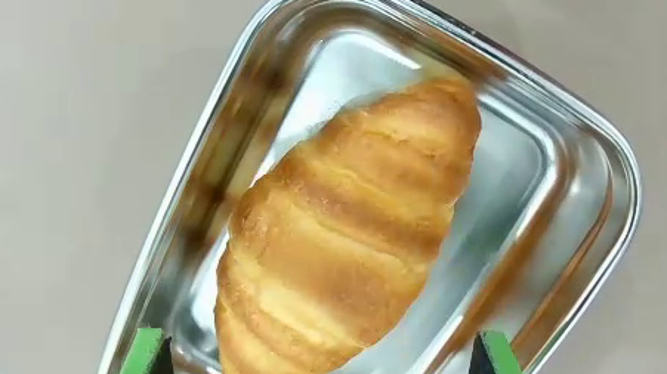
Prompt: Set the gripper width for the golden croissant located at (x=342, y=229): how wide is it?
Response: I'd estimate 6.5 cm.

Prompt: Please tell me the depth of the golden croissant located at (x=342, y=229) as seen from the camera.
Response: About 16.6 cm from the camera.

